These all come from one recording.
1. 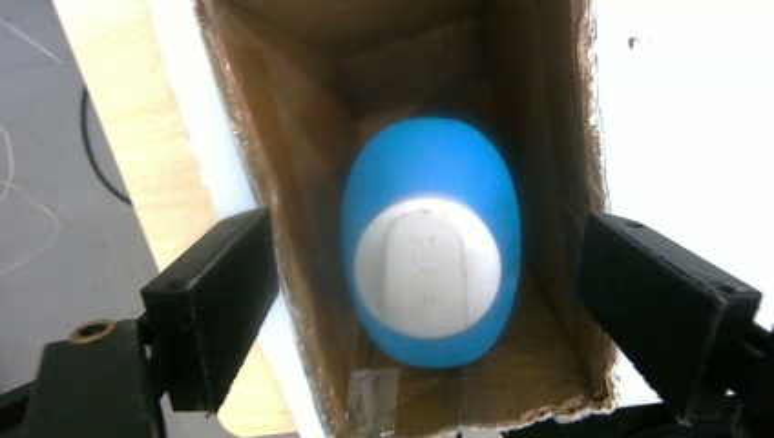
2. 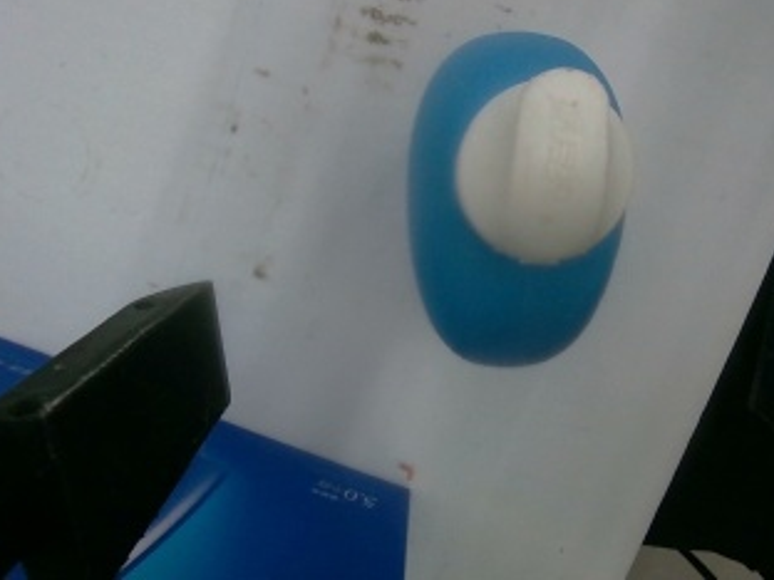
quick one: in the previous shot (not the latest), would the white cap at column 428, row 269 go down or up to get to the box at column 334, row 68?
up
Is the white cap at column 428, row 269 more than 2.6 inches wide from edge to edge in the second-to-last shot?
no
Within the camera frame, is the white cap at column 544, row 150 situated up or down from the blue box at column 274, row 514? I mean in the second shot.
up
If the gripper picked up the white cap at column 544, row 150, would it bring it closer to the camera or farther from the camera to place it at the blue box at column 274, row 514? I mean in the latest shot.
farther
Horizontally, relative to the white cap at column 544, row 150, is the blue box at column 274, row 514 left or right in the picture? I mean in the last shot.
left
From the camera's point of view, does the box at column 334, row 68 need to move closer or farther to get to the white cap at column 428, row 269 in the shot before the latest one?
closer
